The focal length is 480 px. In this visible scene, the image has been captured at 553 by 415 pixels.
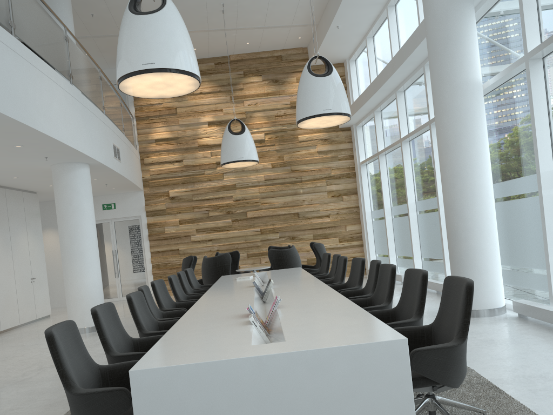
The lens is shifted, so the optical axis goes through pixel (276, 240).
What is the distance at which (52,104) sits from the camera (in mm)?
6890

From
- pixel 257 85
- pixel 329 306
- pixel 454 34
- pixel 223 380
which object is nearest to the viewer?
pixel 223 380

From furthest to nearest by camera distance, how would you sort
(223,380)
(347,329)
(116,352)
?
(116,352) → (347,329) → (223,380)

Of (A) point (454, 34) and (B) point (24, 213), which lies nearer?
(A) point (454, 34)

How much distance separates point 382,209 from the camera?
496 inches

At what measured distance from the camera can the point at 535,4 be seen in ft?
18.5

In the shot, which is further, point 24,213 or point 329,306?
point 24,213

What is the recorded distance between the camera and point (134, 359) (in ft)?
11.5

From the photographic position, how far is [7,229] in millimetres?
10402

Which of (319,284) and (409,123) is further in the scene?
(409,123)

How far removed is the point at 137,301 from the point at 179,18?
115 inches

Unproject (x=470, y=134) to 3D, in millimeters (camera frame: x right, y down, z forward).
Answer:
(2581, -1407, 6366)

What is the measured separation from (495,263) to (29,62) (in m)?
6.73

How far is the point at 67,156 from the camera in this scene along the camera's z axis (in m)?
8.14

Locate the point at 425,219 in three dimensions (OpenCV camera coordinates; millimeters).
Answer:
(3102, -448, 9948)

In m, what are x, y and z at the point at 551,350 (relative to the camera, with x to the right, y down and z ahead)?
(2.63, 1.05, 4.58)

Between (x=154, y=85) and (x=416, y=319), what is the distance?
3.54 meters

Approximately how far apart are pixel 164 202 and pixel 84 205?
5.11m

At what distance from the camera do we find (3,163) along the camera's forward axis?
8.15 meters

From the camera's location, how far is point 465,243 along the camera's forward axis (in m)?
6.44

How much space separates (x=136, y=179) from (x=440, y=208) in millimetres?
7800

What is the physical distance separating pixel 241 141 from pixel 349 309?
753cm

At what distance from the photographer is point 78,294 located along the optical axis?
28.3 feet
